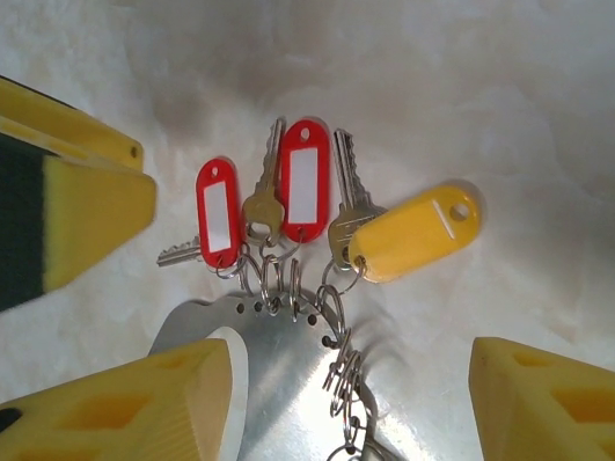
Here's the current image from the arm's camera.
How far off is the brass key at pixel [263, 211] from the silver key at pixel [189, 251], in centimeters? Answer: 4.8 centimeters
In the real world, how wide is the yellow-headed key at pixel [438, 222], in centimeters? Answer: 2.2 centimeters
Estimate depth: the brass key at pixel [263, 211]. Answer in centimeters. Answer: 19.1 centimeters
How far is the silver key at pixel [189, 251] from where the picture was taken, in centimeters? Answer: 21.2 centimeters
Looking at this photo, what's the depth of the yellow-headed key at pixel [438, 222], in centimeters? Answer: 15.2 centimeters
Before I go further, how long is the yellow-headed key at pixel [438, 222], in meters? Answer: 0.049 meters
